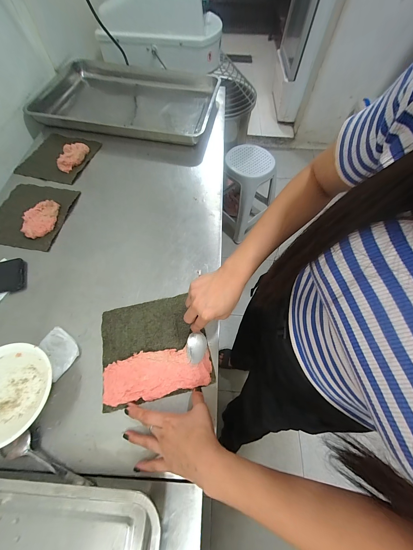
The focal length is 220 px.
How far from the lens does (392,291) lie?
0.135 metres

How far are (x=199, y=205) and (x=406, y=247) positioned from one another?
0.503 metres

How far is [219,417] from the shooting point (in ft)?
3.361

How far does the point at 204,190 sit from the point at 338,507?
2.041 ft

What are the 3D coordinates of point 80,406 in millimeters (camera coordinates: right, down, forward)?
(-215, 224, 370)

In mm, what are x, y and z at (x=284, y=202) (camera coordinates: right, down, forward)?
(119, -110, 330)

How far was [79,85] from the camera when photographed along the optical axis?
86.8 cm

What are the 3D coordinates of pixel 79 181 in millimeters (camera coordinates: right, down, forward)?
(-353, -260, 606)

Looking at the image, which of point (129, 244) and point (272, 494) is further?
point (129, 244)

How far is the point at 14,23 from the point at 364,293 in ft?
3.796

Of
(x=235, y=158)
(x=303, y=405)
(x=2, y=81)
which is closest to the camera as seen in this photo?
(x=303, y=405)

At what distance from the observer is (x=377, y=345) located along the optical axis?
0.141 meters

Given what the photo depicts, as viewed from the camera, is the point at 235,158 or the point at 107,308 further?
the point at 235,158

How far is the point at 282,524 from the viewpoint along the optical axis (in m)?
0.222

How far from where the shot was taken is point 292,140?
1.831m

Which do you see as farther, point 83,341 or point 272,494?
point 83,341

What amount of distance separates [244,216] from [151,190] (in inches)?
33.46

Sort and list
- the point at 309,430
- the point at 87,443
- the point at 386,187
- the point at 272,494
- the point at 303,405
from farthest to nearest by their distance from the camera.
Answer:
the point at 309,430
the point at 303,405
the point at 87,443
the point at 272,494
the point at 386,187

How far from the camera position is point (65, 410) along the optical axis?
366 mm

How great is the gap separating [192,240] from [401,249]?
0.431 meters

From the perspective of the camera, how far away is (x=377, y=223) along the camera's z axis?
14.4cm

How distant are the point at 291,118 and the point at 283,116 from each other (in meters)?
0.085

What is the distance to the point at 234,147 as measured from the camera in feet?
3.920
